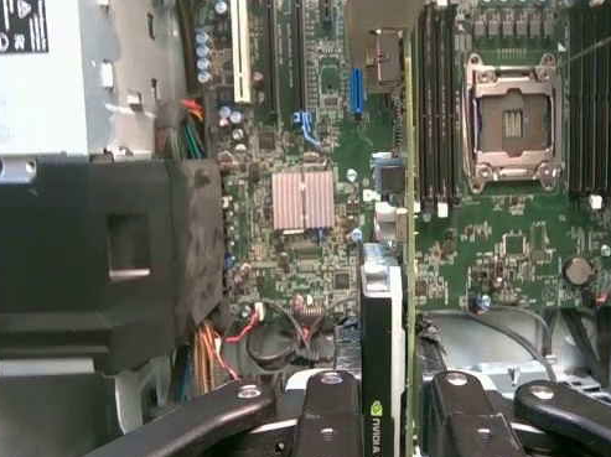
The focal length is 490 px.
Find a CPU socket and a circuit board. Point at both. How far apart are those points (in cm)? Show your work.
CPU socket: pixel (513, 128), depth ≈ 36.2 cm
Circuit board: pixel (507, 242), depth ≈ 37.2 cm
Offset across the image ≈ 8.6 cm
Depth offset = 37.2 - 36.2 = 1.0 cm
Distance = √(offset across the image² + depth offset²) = √(8.6² + 1.0²) = 8.7 cm
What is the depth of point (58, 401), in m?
0.29
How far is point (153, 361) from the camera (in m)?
0.27
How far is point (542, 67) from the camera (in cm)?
35.9
